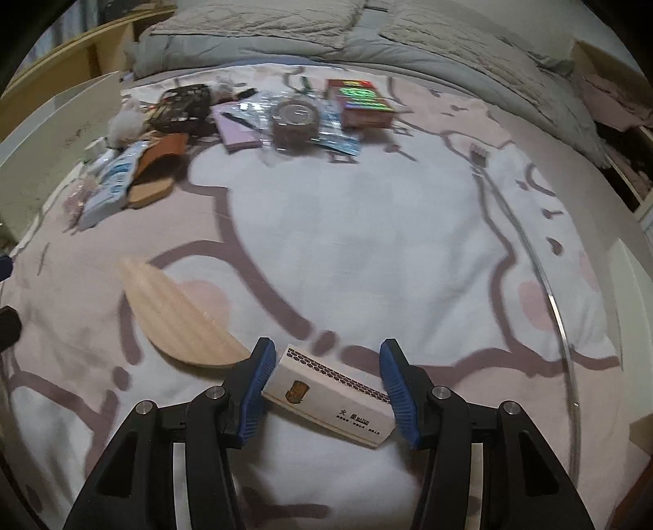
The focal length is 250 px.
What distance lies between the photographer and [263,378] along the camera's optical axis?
92 millimetres

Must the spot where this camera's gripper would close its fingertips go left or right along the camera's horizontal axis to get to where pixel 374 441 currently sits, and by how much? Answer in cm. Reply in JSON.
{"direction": "right", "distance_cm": 1.9}

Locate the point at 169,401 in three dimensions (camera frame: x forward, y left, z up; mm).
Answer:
(94, 77, -58)

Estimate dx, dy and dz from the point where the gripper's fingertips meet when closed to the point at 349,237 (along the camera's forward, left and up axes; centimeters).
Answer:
(2.5, -1.2, 6.3)

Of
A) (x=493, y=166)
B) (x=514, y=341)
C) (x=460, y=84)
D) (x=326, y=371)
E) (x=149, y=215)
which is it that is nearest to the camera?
(x=326, y=371)

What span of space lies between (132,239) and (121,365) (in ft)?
0.296

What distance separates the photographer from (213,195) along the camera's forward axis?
164mm

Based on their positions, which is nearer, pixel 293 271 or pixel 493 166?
pixel 293 271

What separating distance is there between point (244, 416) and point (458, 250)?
159 millimetres

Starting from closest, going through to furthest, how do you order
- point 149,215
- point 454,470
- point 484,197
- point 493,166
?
1. point 454,470
2. point 149,215
3. point 484,197
4. point 493,166

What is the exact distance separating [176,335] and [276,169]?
145mm

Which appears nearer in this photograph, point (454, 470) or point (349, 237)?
point (454, 470)

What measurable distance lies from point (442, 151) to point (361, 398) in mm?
263

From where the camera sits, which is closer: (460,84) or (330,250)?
(330,250)

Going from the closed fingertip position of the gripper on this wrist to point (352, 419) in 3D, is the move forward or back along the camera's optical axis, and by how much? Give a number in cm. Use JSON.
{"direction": "back", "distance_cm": 3.7}

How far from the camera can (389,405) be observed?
9.4cm

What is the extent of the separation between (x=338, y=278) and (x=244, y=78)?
436 mm

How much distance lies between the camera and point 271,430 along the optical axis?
9.5 cm

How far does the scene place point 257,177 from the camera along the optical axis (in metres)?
0.179

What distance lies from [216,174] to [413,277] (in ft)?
0.553

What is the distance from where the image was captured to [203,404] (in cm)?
6.7

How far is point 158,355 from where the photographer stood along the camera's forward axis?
0.342 ft

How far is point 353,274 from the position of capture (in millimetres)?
141

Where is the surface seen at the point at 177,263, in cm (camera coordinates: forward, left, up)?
(13.3, 9.1, 1.1)

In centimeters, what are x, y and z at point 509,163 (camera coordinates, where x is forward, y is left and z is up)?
(24.6, -24.2, 15.7)

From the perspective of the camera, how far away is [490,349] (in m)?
0.120

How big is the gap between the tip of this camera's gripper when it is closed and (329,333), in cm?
1.3
